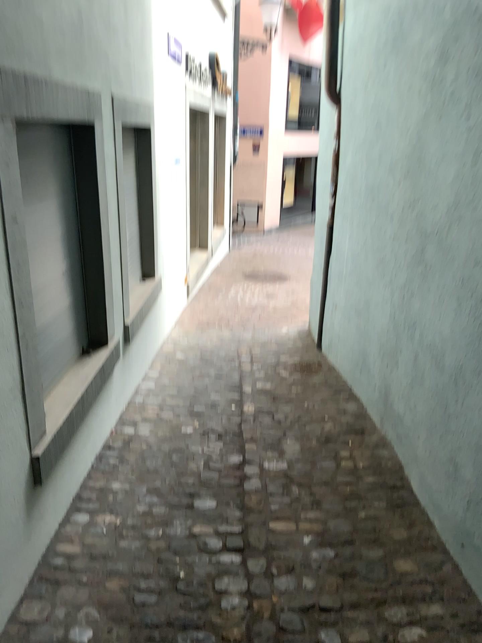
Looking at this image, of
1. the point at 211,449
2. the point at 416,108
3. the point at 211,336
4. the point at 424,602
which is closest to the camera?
the point at 424,602

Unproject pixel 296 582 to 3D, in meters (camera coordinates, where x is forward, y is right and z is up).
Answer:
(2.05, 0.22, -1.03)

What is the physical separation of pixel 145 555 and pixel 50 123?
174 cm

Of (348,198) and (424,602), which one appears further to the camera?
(348,198)

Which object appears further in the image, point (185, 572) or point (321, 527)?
point (321, 527)

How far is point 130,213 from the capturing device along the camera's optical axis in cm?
375

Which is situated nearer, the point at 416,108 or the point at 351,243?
the point at 416,108

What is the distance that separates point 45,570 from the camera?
6.90 ft

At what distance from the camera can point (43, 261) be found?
2193 millimetres

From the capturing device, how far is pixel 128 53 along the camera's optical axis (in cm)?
319

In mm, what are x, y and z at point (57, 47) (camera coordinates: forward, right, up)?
(2080, -712, 1041)

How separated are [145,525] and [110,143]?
187cm

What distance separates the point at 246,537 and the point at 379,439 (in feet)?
4.02

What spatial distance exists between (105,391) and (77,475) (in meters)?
0.56

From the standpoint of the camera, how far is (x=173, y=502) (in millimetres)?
2512

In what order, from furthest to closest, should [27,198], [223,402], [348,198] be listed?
[348,198]
[223,402]
[27,198]

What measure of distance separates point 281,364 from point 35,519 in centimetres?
249

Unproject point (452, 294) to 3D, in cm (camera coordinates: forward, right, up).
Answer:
(230, 91, 9)

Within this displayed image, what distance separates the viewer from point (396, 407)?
298cm

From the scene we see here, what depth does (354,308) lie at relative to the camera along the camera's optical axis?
12.6 ft

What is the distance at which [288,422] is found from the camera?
3.37m

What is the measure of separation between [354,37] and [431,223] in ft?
5.78

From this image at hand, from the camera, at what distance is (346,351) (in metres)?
3.98
